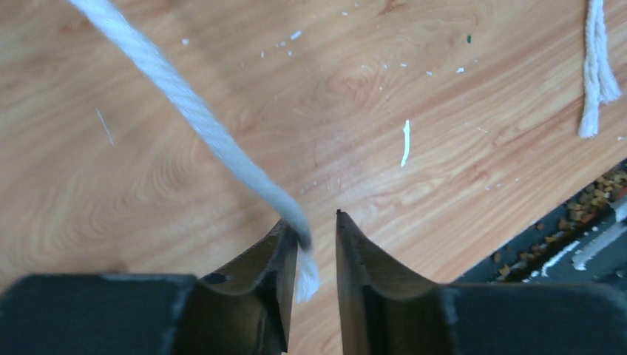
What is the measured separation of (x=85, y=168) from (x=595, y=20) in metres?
0.395

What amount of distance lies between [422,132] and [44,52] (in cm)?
24.2

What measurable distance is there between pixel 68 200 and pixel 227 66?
124 millimetres

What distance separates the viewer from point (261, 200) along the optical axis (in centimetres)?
21.1

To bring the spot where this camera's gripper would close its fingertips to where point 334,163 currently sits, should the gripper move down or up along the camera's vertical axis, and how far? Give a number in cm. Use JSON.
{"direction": "up", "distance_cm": 2.9}

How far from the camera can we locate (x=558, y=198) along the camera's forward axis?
0.262 meters

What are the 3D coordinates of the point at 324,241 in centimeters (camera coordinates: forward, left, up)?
(22.0, -0.4, -4.2)

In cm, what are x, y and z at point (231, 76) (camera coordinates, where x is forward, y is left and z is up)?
(20.4, 5.6, 6.7)

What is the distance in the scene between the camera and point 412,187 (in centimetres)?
23.3

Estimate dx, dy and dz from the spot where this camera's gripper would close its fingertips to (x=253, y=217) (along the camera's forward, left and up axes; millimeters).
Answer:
(60, 41, -7)

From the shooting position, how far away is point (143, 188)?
0.639ft

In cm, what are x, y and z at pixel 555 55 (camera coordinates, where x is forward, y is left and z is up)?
(25.8, -19.4, 10.2)

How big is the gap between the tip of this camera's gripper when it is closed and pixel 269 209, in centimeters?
7.0

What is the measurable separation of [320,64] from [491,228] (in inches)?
7.10

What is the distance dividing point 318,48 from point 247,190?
0.350 feet

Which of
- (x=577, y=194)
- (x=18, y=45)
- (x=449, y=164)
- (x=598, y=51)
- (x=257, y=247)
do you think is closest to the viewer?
(x=257, y=247)

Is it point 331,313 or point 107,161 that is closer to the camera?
point 107,161

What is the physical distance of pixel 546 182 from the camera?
0.259 m

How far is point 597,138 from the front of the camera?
269 mm

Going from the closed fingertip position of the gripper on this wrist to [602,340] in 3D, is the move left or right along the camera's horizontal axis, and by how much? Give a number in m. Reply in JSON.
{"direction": "right", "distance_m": 0.029}

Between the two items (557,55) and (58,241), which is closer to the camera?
(58,241)

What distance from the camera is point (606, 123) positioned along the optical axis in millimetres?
271

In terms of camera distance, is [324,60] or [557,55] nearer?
[324,60]

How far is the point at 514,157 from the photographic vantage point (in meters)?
0.252

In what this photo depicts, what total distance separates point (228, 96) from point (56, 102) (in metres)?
0.097

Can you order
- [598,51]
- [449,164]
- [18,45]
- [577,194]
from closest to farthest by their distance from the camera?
[18,45] → [449,164] → [598,51] → [577,194]

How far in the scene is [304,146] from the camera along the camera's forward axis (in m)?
0.216
